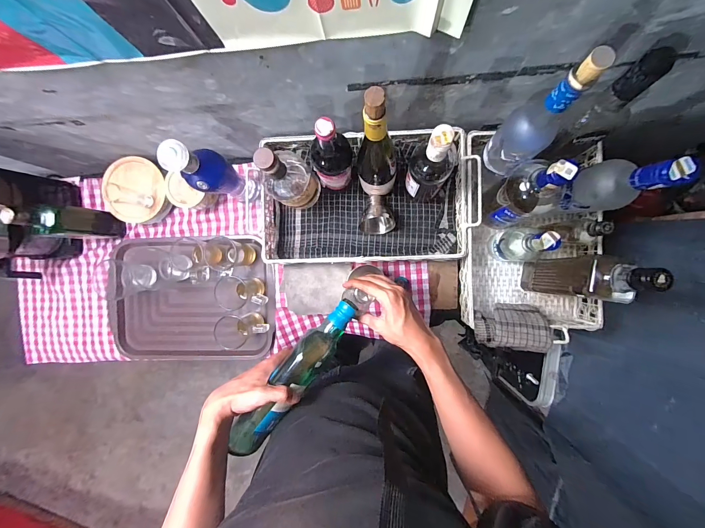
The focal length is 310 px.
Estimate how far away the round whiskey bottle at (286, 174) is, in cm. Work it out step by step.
Opposite edges: (257, 148), (313, 204)
True size ≈ 15.0 cm
Size in pixels = √((313 − 257)² + (204 − 148)²) = 79 px
Distance = focal length × true size ÷ size in pixels = 310 × 15.0 ÷ 79 = 58.9 cm
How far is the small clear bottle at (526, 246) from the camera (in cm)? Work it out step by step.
Opposite edges: (491, 244), (561, 244)
True size ≈ 12.9 cm
Size in pixels = 561 − 491 = 70 px
Distance = focal length × true size ÷ size in pixels = 310 × 12.9 ÷ 70 = 57.1 cm
